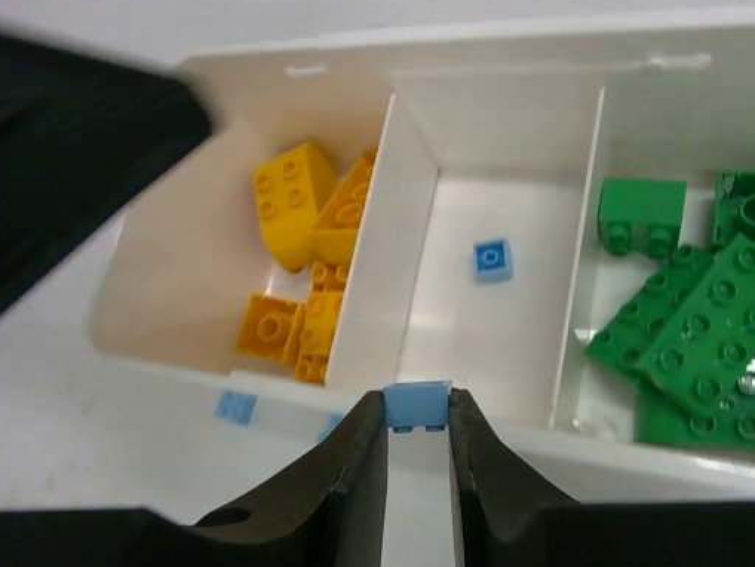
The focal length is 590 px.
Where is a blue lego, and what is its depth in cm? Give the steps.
Pixel: (491, 256)
Opposite edges: (491, 241), (494, 281)
Size in the image = sqrt((494 - 491)^2 + (281 - 241)^2) = 40 px
True size: about 1.9 cm
Distance = focal length * true size / size in the image = 590 * 1.9 / 40 = 28.0 cm
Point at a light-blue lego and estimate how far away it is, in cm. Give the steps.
Pixel: (413, 404)
Opposite edges: (415, 382), (417, 426)
Size in the image = sqrt((417 - 415)^2 + (426 - 382)^2) = 44 px
True size: about 1.1 cm
Distance = focal length * true size / size in the image = 590 * 1.1 / 44 = 14.8 cm
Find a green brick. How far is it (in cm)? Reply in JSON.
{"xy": [640, 211], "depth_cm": 22.9}
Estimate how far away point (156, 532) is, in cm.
3.7
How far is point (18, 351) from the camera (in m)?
0.379
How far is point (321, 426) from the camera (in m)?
0.295
